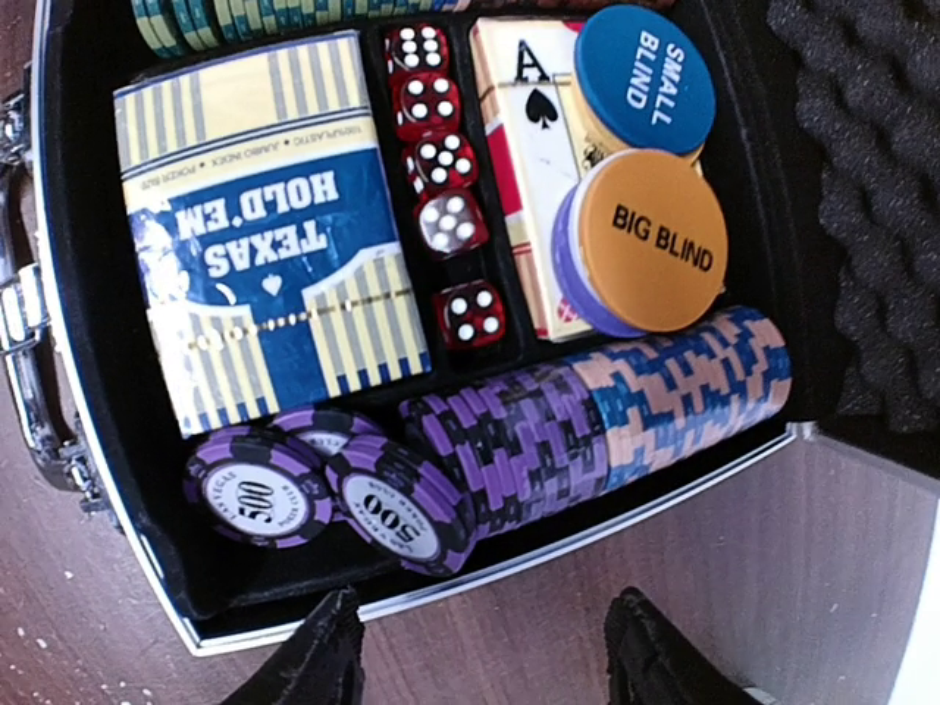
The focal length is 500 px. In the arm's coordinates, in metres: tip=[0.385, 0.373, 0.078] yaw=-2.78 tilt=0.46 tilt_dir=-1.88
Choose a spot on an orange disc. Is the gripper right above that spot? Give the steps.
Orange disc: pixel (648, 216)
Spot straight below the gripper: (458, 571)
Offset right in the image ~ 0.053 m
Offset up in the image ~ 0.087 m
Image right, in the arm's axes = (cos(yaw), sin(yaw)) = (cos(-2.78), sin(-2.78)) = (-0.935, -0.354)
Image up, in the arm's axes = (-sin(yaw), cos(yaw)) = (0.354, -0.935)
Move = offset right * image right + offset up * image up = 0.053 * (-0.935, -0.354) + 0.087 * (0.354, -0.935) = (-0.019, -0.100) m
Target = tip + move = (0.385, 0.373) + (-0.019, -0.100) = (0.366, 0.273) m
Length of the move = sqrt((-0.019)**2 + (-0.100)**2) = 0.102 m
Lined up (within 0.02 m)? 0.102 >= 0.02, so no
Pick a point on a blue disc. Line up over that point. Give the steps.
Blue disc: pixel (644, 80)
Spot straight below the gripper: (458, 571)
Offset right in the image ~ 0.058 m
Offset up in the image ~ 0.129 m
Image right, in the arm's axes = (cos(yaw), sin(yaw)) = (cos(-2.78), sin(-2.78)) = (-0.935, -0.354)
Image up, in the arm's axes = (-sin(yaw), cos(yaw)) = (0.354, -0.935)
Move = offset right * image right + offset up * image up = 0.058 * (-0.935, -0.354) + 0.129 * (0.354, -0.935) = (-0.009, -0.141) m
Target = tip + move = (0.385, 0.373) + (-0.009, -0.141) = (0.376, 0.232) m
Length of the move = sqrt((-0.009)**2 + (-0.141)**2) = 0.141 m
Lined up before moving (within 0.02 m)? 0.141 >= 0.02, so no
